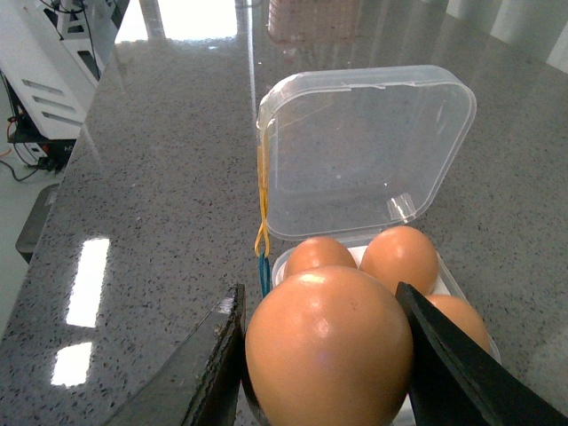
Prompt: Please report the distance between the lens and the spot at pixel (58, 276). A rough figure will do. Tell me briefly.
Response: I'd estimate 242 mm.

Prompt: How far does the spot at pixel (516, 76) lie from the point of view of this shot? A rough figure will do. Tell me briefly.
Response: 510 mm from the camera.

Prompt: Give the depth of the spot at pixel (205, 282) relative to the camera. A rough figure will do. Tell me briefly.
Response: Roughly 239 mm from the viewpoint.

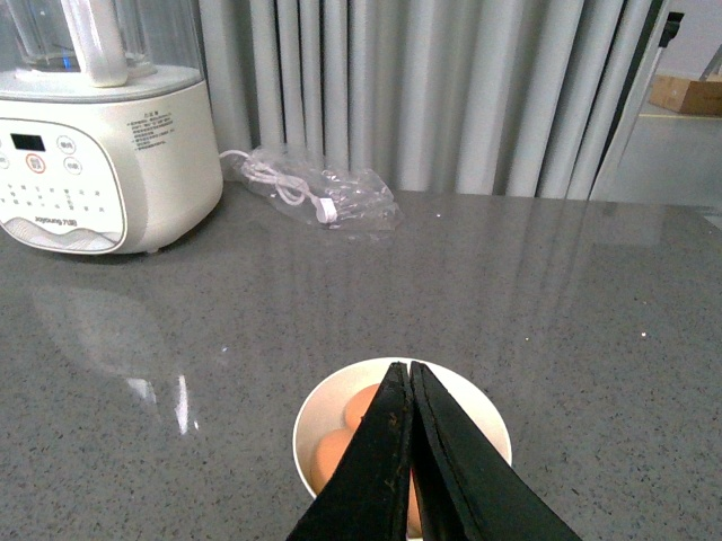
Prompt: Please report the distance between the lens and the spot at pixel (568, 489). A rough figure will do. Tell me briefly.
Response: I'd estimate 270 mm.

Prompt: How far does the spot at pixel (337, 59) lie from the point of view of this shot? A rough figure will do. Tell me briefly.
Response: 586 mm from the camera.

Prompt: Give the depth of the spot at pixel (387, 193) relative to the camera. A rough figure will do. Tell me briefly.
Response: Roughly 579 mm from the viewpoint.

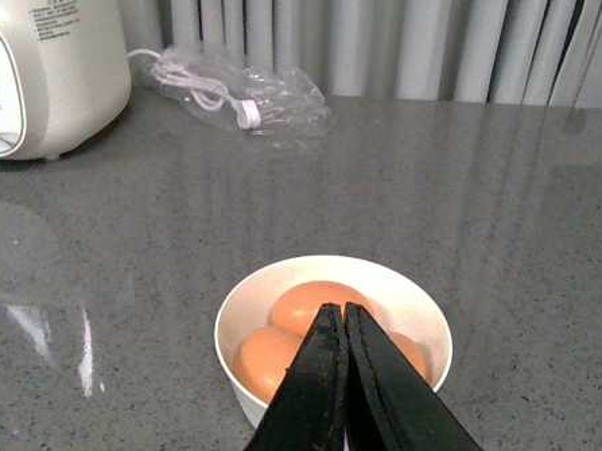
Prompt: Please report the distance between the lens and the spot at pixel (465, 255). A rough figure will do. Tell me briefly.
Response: I'd estimate 413 mm.

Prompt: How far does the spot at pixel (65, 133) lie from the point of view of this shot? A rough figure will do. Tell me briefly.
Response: 494 mm from the camera.

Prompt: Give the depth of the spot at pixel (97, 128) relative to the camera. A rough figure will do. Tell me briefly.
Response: Roughly 536 mm from the viewpoint.

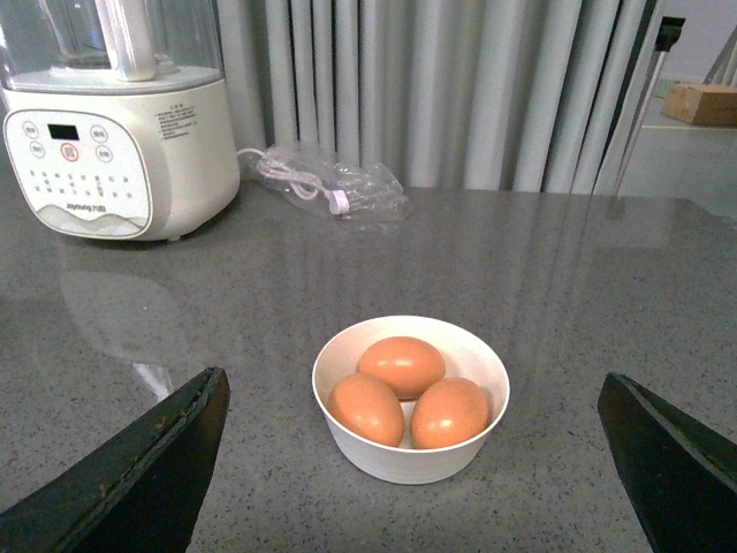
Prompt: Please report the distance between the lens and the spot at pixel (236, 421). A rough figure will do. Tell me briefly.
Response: I'd estimate 306 mm.

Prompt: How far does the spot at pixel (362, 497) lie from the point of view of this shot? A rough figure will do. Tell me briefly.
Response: 258 mm from the camera.

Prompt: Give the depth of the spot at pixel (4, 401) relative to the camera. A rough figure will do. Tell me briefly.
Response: Roughly 319 mm from the viewpoint.

